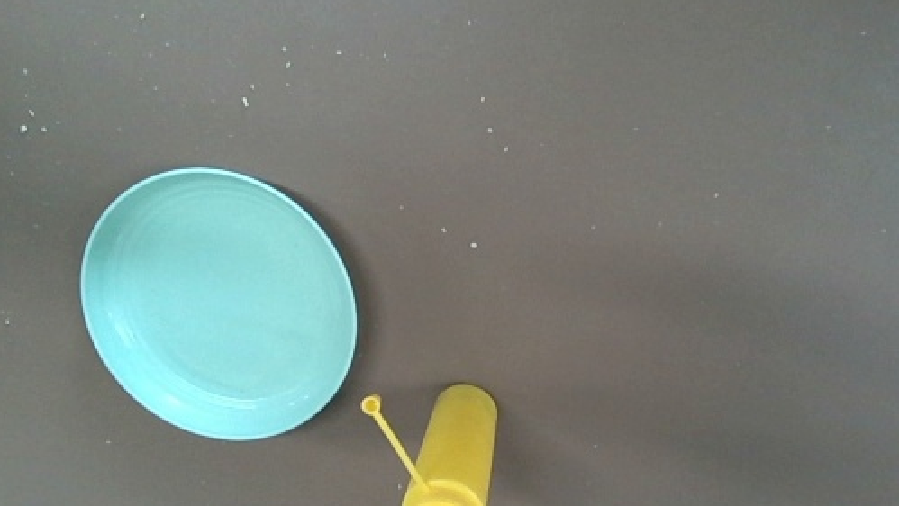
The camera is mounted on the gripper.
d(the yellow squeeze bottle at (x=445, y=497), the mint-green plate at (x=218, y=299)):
9.5 in
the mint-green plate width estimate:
7.7 in
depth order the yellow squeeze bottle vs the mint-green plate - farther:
the mint-green plate
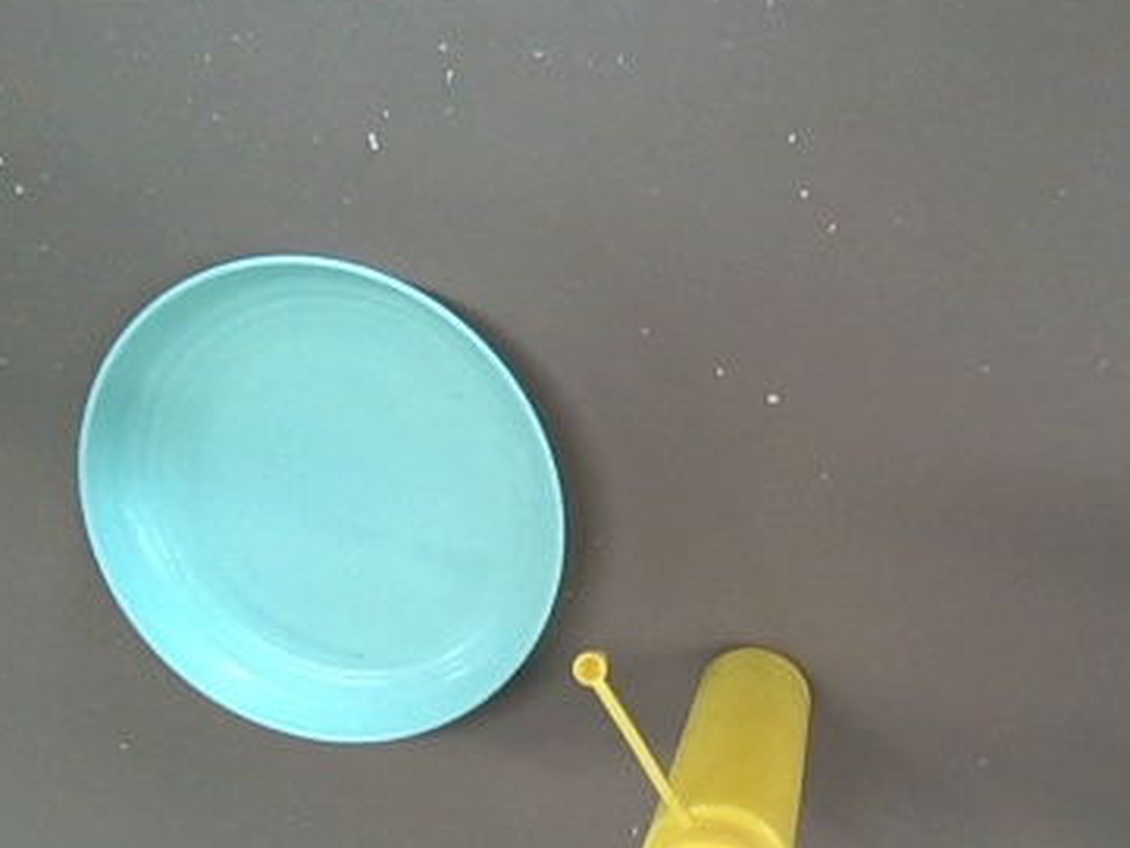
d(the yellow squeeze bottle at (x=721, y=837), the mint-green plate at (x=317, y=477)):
9.6 in
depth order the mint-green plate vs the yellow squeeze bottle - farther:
the mint-green plate
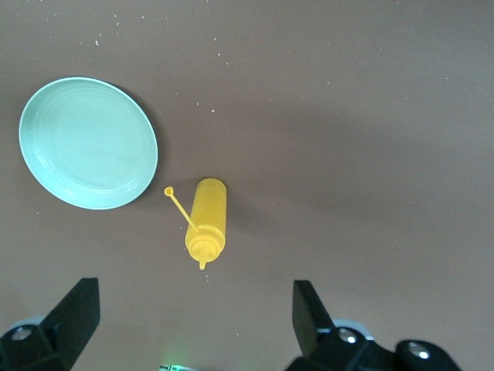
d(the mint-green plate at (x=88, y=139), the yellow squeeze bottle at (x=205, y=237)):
9.6 in
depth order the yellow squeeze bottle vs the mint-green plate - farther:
the mint-green plate
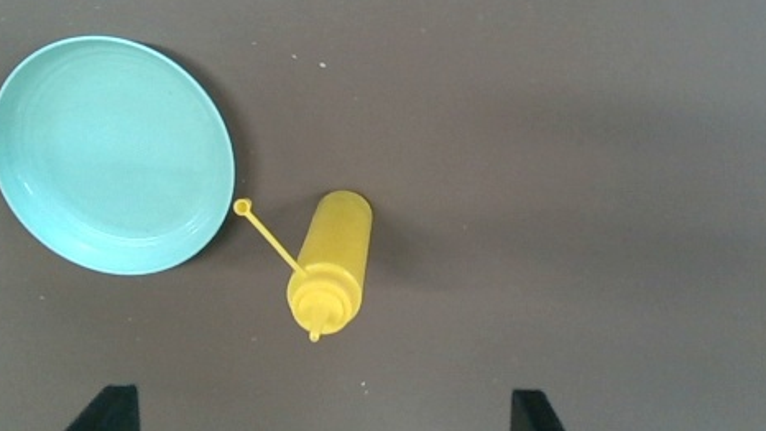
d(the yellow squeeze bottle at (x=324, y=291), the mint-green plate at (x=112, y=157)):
9.8 in
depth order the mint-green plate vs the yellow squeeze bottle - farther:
the mint-green plate
